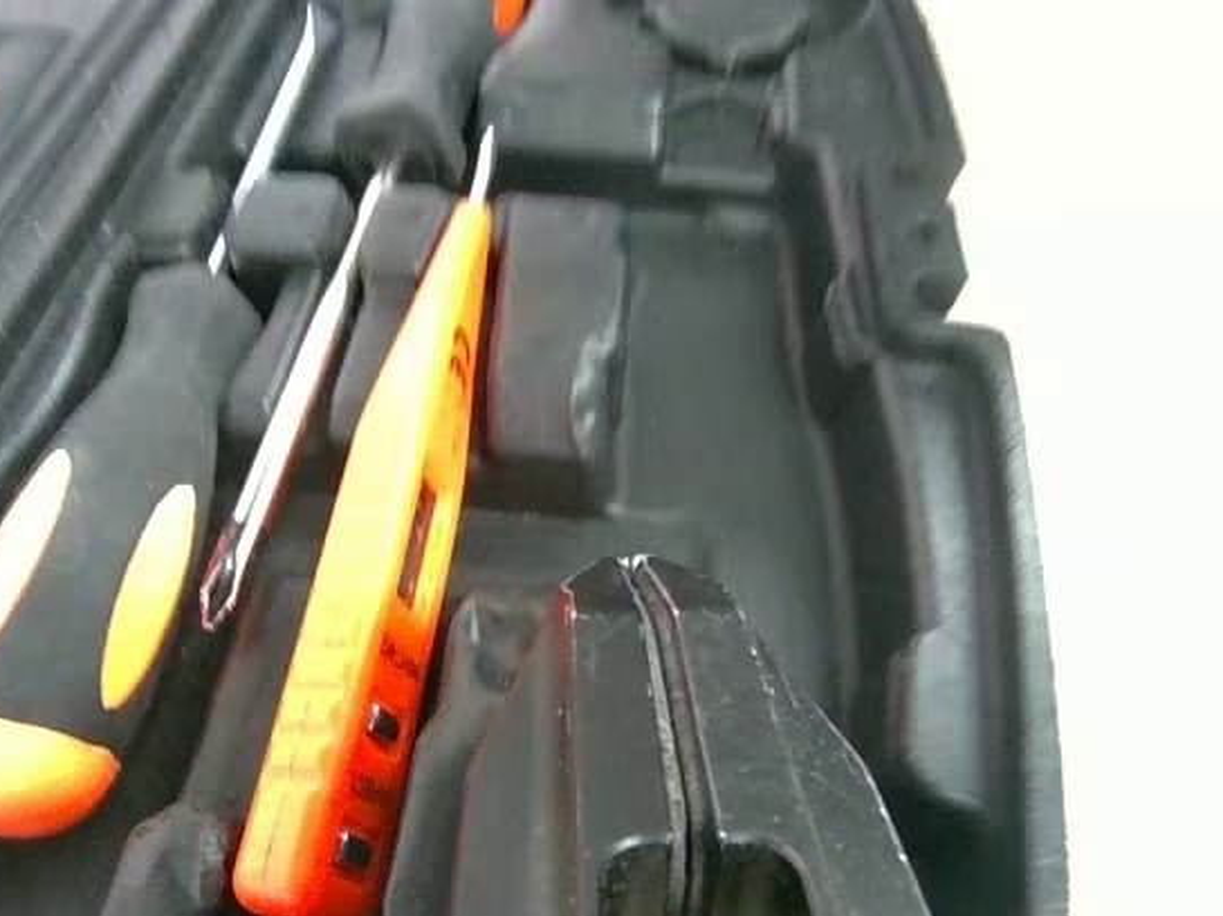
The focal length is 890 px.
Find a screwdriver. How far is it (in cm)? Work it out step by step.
Pixel: (43, 679)
Endpoints: (16, 496), (193, 567)
Size in the image = √((193 - 16)² + (567 - 496)²) = 191 px
Real size ≈ 2.3 cm
Distance = focal length · real size / size in the image = 890 · 2.3 / 191 = 10.7 cm
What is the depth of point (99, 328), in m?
0.129
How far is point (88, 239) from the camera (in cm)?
13.4
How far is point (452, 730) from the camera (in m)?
0.078
